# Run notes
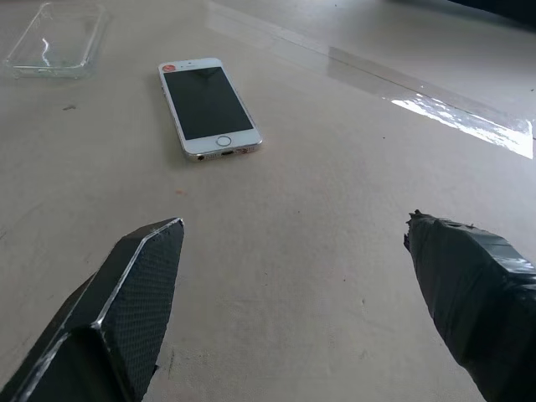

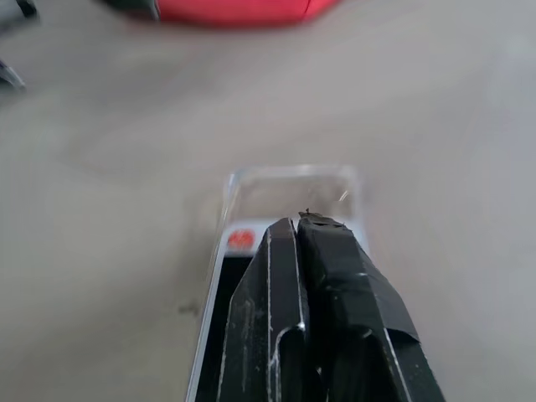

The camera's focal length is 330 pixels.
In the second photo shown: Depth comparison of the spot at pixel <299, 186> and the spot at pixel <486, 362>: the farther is the spot at pixel <299, 186>.
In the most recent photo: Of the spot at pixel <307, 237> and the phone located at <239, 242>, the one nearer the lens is the spot at pixel <307, 237>.
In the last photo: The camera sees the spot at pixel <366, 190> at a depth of 13.6 cm.
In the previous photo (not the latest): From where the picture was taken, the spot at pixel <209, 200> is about 19.8 cm away.
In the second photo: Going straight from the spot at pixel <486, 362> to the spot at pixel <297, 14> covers 21.4 cm.
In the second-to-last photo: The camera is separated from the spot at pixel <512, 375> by 6.0 cm.
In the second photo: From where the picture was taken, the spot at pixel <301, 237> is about 7.8 cm away.
